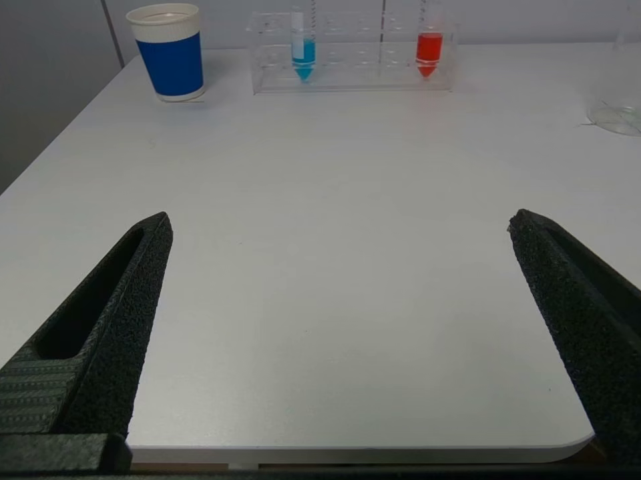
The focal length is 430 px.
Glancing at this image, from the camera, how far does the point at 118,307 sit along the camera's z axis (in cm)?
8.6

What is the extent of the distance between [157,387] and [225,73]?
46.1cm

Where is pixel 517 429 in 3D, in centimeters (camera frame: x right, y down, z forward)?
(10.1, 9.7, 22.1)

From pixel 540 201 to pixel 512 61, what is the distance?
0.33 m

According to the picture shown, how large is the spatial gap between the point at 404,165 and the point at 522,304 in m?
0.17

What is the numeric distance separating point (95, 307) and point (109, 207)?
1.027 ft

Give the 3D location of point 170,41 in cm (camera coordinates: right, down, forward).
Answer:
(-16.2, -21.5, 45.9)

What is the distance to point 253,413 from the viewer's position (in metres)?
0.23

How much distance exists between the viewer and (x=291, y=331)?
268 millimetres

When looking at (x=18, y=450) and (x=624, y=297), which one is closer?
(x=18, y=450)

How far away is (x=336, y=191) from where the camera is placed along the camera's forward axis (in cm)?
37.5

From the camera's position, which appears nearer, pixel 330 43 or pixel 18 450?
pixel 18 450

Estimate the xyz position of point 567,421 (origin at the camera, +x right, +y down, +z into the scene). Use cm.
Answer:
(12.8, 9.4, 22.4)

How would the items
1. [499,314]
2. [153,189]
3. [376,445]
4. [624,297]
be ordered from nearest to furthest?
[624,297] < [376,445] < [499,314] < [153,189]

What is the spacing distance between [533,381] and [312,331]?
5.03 inches

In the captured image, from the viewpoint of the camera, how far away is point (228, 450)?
0.710 feet

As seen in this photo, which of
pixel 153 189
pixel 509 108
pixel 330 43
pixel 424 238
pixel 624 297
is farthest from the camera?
pixel 330 43

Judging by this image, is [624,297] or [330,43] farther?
[330,43]

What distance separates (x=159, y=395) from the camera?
0.24m

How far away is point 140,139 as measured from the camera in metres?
0.45

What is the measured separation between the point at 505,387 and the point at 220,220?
235 millimetres

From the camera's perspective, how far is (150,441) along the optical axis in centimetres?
21.9

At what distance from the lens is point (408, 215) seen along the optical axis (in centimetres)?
35.0
